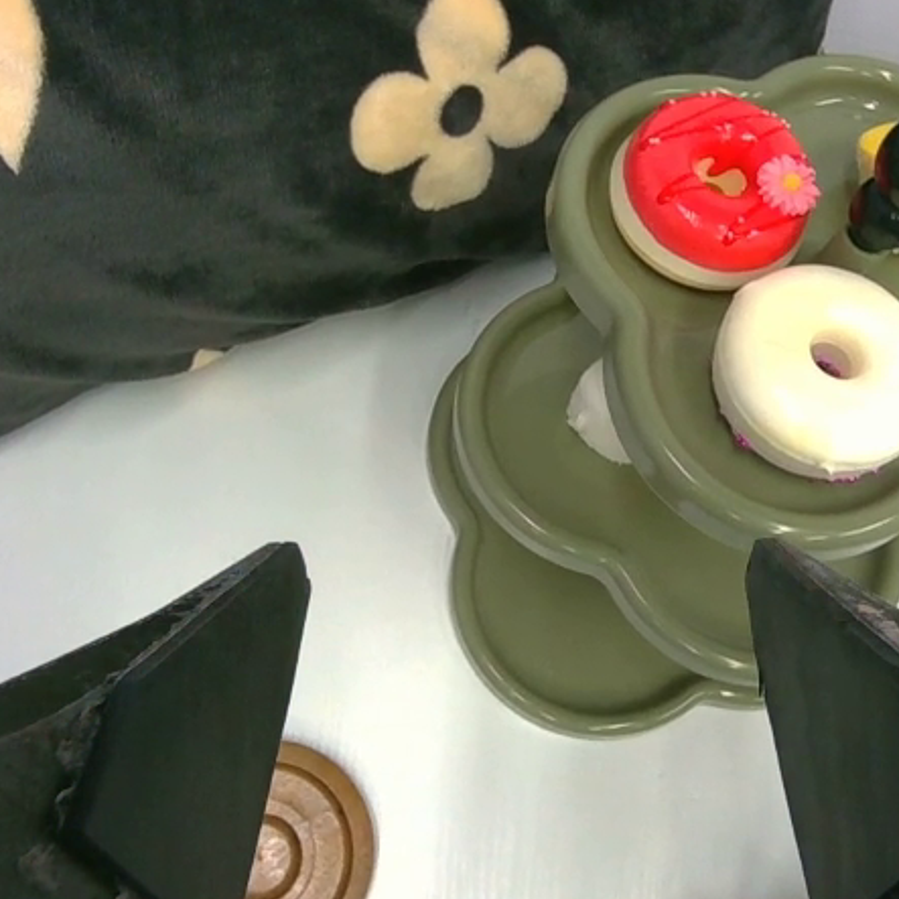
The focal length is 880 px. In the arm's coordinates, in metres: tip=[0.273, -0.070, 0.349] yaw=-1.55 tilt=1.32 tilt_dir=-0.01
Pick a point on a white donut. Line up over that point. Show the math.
White donut: at (824, 425)
Spot straight below the gripper: (445, 762)
Gap right in the picture ≈ 0.095 m
Gap up in the picture ≈ 0.067 m
Picture right, in the arm's axes = (cos(yaw), sin(yaw)) = (cos(-1.55), sin(-1.55)) = (0.021, -1.000)
Picture up, in the arm's axes = (-sin(yaw), cos(yaw)) = (1.000, 0.021)
Move = gap right * picture right + gap up * picture up = 0.095 * (0.021, -1.000) + 0.067 * (1.000, 0.021) = (0.069, -0.094) m
New position = tip + move = (0.273, -0.070) + (0.069, -0.094) = (0.342, -0.164) m
Distance to move = sqrt(0.069^2 + (-0.094)^2) = 0.117 m
Lined up to begin with (within 0.02 m)? 0.117 >= 0.02, so no
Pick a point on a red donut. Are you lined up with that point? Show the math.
Red donut: at (711, 187)
Spot straight below the gripper: (445, 762)
Gap right in the picture ≈ 0.073 m
Gap up in the picture ≈ 0.160 m
Picture right, in the arm's axes = (cos(yaw), sin(yaw)) = (cos(-1.55), sin(-1.55)) = (0.021, -1.000)
Picture up, in the arm's axes = (-sin(yaw), cos(yaw)) = (1.000, 0.021)
Move = gap right * picture right + gap up * picture up = 0.073 * (0.021, -1.000) + 0.160 * (1.000, 0.021) = (0.162, -0.070) m
New position = tip + move = (0.273, -0.070) + (0.162, -0.070) = (0.435, -0.140) m
Distance to move = sqrt(0.162^2 + (-0.070)^2) = 0.176 m
Lined up (within 0.02 m)? 0.176 >= 0.02, so no
